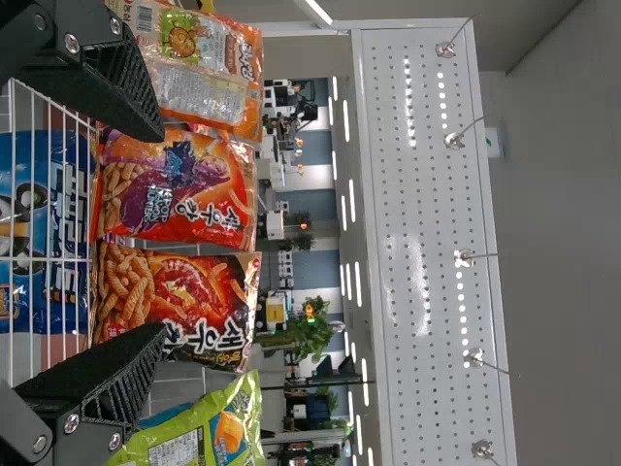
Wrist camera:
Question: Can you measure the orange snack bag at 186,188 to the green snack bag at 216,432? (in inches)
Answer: About 12.1 inches, straight-line.

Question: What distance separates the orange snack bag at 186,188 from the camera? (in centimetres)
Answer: Roughly 48.9 centimetres from the viewpoint.

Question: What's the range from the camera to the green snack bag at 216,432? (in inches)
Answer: I'd say 18.5 inches.

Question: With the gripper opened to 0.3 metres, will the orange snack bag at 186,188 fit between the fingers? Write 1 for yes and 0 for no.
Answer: 1

